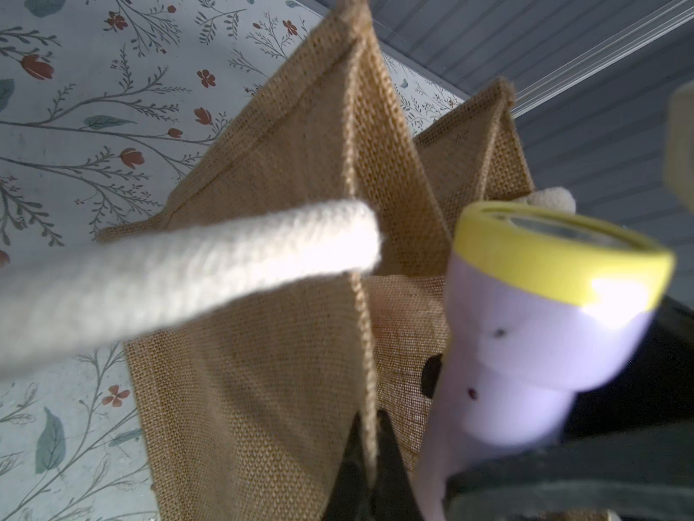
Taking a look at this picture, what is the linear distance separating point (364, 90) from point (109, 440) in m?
0.27

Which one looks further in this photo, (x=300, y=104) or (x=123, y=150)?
(x=123, y=150)

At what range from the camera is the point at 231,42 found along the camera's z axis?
32.3cm

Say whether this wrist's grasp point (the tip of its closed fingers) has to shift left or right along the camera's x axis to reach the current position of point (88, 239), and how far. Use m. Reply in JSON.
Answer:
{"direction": "left", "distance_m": 0.196}

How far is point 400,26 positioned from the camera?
488mm

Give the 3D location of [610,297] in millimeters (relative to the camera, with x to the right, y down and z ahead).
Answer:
(55, 7, 56)

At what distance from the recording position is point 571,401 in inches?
2.80

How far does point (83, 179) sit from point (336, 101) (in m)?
0.25

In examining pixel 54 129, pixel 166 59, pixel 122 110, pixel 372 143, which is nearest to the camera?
pixel 372 143

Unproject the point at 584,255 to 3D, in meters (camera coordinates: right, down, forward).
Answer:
(0.049, -0.001, 0.056)

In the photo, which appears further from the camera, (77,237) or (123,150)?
(123,150)

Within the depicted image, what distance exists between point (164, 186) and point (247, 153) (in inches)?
7.90

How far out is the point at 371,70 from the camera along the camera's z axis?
2.69 inches

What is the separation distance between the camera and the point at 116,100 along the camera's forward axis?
0.25 m

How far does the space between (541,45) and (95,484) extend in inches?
33.81

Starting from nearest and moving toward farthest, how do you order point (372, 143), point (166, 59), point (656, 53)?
point (372, 143) → point (166, 59) → point (656, 53)

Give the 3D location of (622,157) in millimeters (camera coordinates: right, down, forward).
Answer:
(587, -204, 574)

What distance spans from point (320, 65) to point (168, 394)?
8.49 inches

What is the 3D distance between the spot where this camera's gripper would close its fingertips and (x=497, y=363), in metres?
0.05

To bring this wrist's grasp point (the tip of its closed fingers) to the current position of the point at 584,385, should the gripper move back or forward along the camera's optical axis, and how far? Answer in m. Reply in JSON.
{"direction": "back", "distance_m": 0.031}

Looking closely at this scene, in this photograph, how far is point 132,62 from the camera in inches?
10.41

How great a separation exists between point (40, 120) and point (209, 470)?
10.02 inches

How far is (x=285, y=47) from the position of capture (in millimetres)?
366

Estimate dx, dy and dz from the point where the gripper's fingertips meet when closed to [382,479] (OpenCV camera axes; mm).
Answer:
(1, -3, -28)

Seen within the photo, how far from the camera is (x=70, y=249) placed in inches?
8.72

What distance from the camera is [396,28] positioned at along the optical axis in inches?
19.26

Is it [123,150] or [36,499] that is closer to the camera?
[36,499]
